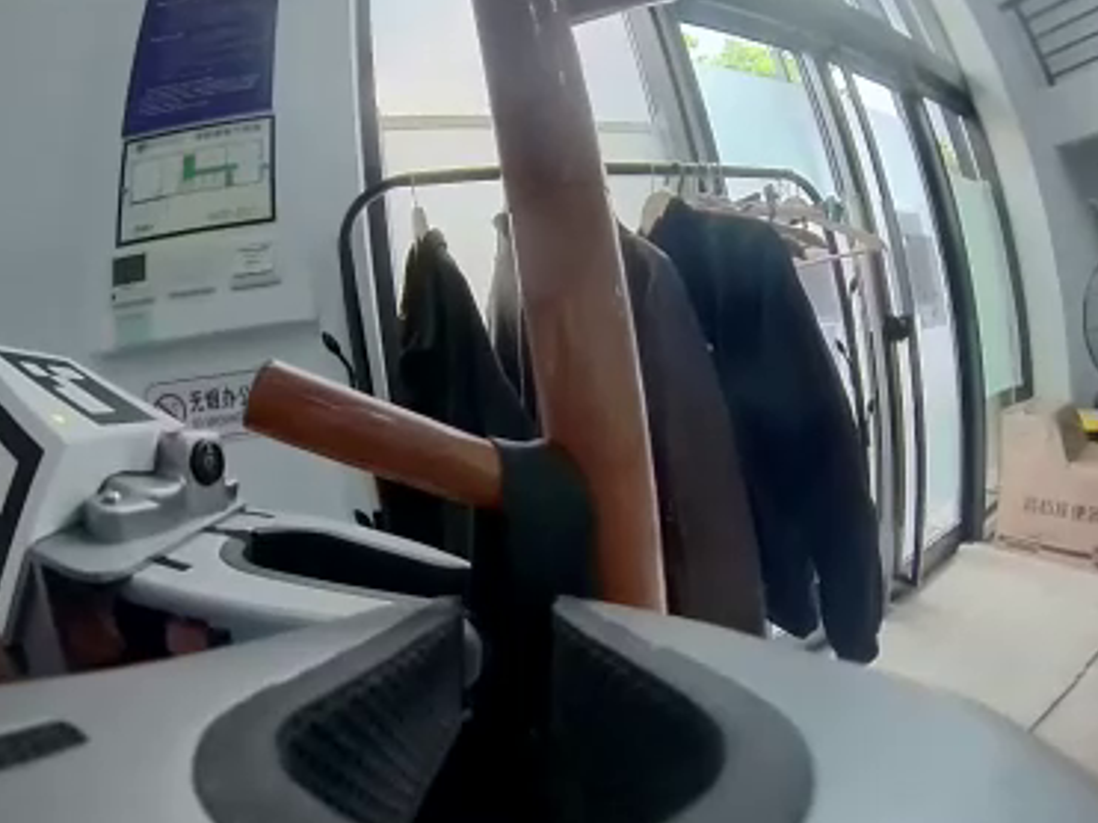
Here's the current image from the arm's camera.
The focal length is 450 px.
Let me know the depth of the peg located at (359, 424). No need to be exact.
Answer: 4 in
